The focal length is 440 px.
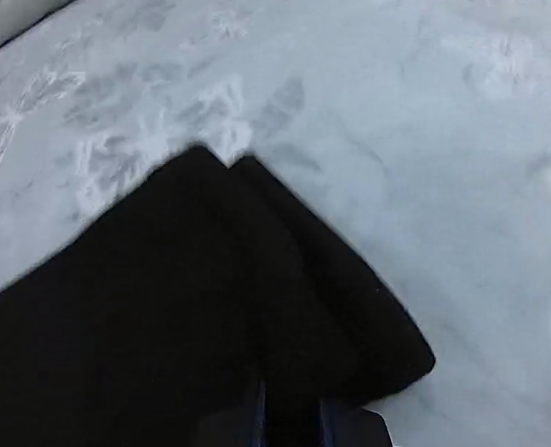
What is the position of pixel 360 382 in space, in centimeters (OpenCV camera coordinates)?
(2.4, 4.4, 11.8)

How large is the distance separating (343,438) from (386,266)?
0.253ft

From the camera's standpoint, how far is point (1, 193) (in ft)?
0.875

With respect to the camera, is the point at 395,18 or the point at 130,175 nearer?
the point at 130,175

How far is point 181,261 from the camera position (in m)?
0.157

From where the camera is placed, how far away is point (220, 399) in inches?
4.81

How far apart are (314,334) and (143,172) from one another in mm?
140

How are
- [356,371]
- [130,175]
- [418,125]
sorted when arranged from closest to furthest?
[356,371]
[418,125]
[130,175]

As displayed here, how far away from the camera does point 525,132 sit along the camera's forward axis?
0.172 m

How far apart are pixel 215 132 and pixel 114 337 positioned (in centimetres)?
12.2

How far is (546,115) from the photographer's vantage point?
0.576ft

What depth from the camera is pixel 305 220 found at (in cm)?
15.5

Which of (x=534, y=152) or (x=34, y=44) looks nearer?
(x=534, y=152)

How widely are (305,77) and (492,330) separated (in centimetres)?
17.2

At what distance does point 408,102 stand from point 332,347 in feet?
0.438

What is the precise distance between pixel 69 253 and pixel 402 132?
0.518 feet

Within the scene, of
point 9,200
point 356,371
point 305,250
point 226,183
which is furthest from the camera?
point 9,200

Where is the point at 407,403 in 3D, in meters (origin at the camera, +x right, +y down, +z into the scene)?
(0.038, 0.052, 0.117)

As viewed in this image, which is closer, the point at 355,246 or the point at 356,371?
the point at 356,371

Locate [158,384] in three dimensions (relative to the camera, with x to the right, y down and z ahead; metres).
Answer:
(-0.037, 0.050, 0.130)

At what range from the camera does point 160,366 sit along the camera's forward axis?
134mm

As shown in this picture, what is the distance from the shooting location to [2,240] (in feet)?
0.751

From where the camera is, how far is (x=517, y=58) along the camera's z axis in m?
0.209
